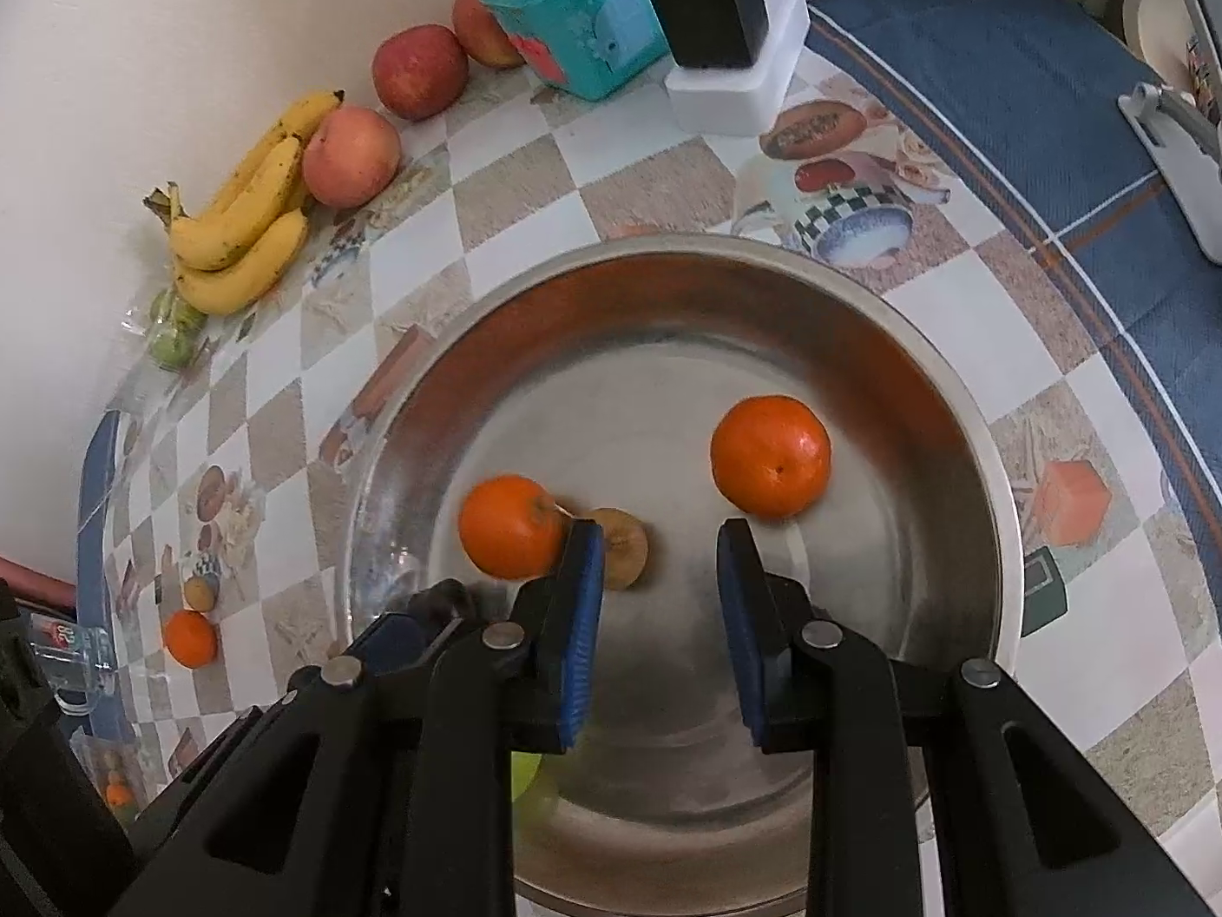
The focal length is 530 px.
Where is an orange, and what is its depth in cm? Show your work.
Location: (771, 451)
Edge pixels: (771, 395), (771, 518)
Apparent size = 518 − 395 = 123 px
True size ≈ 3.6 cm
Depth = focal length × true size ÷ apparent size = 530 × 3.6 ÷ 123 = 15.5 cm
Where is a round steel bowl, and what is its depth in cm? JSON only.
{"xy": [597, 372], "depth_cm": 20.4}
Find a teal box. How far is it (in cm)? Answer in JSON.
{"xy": [573, 7], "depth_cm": 21.1}
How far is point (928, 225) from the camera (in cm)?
18.4
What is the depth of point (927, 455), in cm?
14.2
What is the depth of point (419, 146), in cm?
31.9
